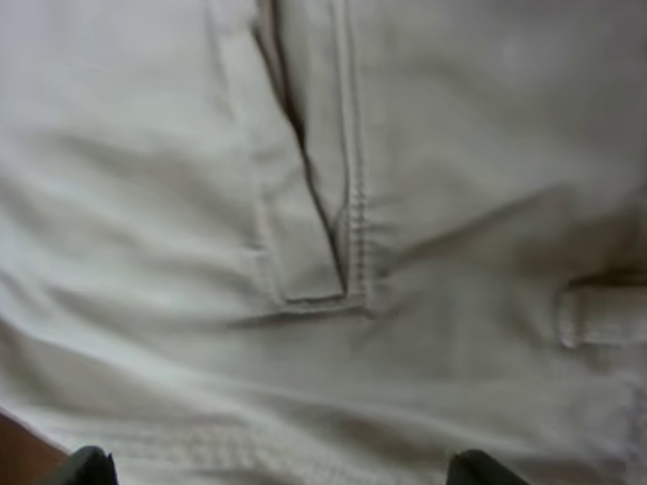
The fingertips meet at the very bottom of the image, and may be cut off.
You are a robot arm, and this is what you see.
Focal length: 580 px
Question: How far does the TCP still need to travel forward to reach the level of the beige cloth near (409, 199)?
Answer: 8.7cm

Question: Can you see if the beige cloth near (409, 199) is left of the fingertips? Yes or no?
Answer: no

